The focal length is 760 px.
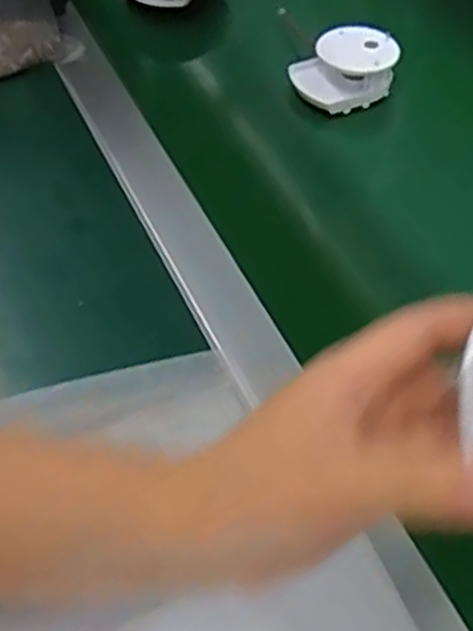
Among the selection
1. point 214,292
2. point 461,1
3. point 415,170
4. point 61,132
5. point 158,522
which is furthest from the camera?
point 415,170

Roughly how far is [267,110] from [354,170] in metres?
0.174

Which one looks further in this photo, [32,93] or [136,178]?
[136,178]

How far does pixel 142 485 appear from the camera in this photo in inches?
10.42

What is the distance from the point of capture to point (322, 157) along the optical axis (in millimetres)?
1306

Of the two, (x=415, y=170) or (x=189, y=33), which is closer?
(x=189, y=33)

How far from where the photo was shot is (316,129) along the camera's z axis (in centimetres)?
125.7

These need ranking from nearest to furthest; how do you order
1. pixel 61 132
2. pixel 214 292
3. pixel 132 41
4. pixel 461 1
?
pixel 61 132 → pixel 132 41 → pixel 214 292 → pixel 461 1

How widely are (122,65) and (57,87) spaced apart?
179 millimetres

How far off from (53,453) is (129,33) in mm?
553

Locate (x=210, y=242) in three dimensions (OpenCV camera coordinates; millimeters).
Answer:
(-28, -79, 843)

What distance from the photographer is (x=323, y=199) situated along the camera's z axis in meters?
1.334

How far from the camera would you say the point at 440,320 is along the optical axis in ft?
0.859

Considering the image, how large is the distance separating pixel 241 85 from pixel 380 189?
0.284m

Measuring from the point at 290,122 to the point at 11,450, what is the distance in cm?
105.1

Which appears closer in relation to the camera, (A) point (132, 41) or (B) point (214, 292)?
(A) point (132, 41)

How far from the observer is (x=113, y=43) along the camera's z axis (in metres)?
0.741

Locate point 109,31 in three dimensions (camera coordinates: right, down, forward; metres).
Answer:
(-0.117, -0.262, 0.727)

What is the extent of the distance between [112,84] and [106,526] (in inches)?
20.29

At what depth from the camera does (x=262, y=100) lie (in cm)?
126.7

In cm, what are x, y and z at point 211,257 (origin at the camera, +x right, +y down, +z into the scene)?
(-2.7, -6.4, 85.1)

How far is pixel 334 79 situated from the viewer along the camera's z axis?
0.618 m

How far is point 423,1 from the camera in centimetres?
111.0
